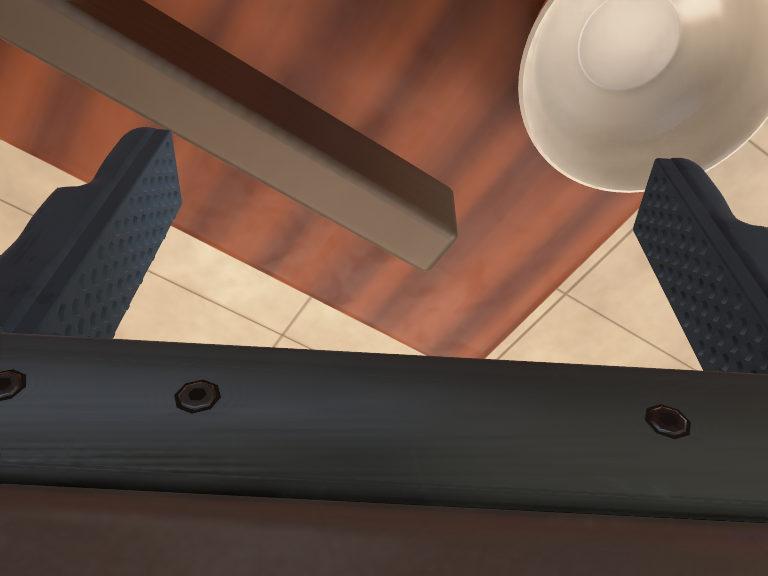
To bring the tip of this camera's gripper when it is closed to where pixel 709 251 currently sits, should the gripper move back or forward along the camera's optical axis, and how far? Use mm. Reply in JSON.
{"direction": "back", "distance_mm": 34}

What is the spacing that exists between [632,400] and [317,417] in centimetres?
3.5

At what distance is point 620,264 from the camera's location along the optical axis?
140.3 cm

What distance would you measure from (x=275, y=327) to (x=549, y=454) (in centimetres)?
149.0

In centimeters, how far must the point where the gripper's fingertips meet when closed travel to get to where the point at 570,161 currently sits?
22.5

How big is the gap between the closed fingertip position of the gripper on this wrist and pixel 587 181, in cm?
22.5

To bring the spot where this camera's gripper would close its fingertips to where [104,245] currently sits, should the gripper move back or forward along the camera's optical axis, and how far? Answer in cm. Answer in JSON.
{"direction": "back", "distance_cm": 4.2}

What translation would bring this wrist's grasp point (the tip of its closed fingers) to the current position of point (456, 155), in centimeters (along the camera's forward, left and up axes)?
(25.2, -3.8, 5.5)

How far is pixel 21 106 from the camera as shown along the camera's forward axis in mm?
402

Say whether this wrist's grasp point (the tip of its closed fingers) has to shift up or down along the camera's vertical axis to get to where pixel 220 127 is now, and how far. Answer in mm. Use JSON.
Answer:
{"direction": "up", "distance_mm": 46}

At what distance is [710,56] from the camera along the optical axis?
359mm

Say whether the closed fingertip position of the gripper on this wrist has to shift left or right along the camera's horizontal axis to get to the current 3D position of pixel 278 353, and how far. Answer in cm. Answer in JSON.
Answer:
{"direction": "left", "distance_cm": 1.9}

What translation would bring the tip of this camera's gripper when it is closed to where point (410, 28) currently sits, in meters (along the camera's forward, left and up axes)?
(0.207, -0.008, 0.116)

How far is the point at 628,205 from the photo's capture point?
1.417ft

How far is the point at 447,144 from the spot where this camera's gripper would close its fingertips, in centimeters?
25.8

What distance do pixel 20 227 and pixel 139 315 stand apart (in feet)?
0.989

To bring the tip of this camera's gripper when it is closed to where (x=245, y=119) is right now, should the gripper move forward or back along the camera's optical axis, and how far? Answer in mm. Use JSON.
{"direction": "forward", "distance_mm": 136}

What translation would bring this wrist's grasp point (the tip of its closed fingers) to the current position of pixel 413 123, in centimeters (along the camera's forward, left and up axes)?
(24.1, -1.1, 7.2)

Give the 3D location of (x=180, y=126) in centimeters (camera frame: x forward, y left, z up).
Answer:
(30.0, 9.0, 7.2)

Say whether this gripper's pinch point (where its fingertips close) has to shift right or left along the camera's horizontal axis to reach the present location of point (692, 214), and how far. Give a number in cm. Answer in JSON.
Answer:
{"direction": "right", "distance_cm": 5.6}
